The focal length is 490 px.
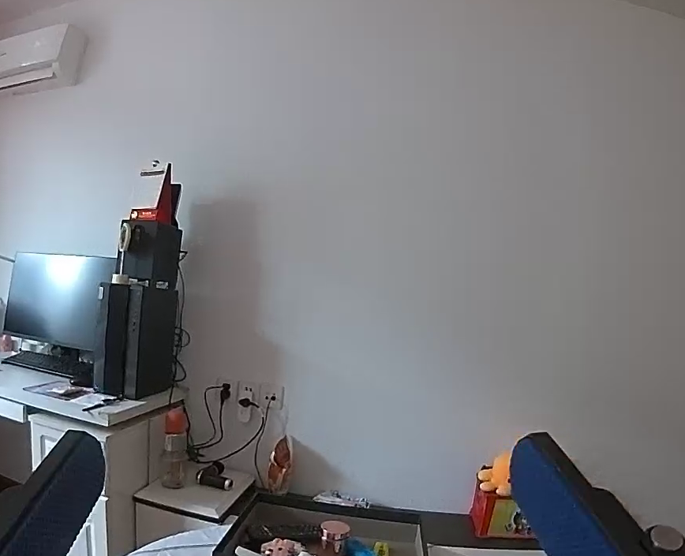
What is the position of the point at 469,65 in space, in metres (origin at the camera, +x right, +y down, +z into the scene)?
(0.505, -0.832, 1.735)

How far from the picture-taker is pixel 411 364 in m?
1.633

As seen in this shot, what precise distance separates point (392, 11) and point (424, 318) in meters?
1.244

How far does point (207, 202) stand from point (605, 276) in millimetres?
1508

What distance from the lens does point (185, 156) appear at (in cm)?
180.9

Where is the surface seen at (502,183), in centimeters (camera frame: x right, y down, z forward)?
(58.0, -34.3, 167.5)

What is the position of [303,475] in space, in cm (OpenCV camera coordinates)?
(-13.1, 69.8, 162.5)

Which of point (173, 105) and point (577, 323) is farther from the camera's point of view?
point (173, 105)

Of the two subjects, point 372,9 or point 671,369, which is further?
point 372,9

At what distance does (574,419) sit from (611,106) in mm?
1220

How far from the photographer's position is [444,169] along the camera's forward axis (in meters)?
1.700

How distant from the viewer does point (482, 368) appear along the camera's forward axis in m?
1.608

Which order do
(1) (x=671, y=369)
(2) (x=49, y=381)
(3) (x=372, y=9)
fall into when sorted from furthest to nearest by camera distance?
(3) (x=372, y=9)
(1) (x=671, y=369)
(2) (x=49, y=381)

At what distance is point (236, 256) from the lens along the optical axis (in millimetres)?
1737

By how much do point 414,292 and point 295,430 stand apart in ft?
2.089

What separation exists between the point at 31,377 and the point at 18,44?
165.3 cm

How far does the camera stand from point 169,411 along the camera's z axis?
156.2cm

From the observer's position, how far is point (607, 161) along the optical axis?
1645 mm

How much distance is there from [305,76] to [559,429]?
1.627 meters

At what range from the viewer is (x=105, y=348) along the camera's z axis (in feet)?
4.553

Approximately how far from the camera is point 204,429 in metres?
1.665

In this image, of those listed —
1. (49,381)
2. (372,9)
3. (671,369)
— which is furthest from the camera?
(372,9)
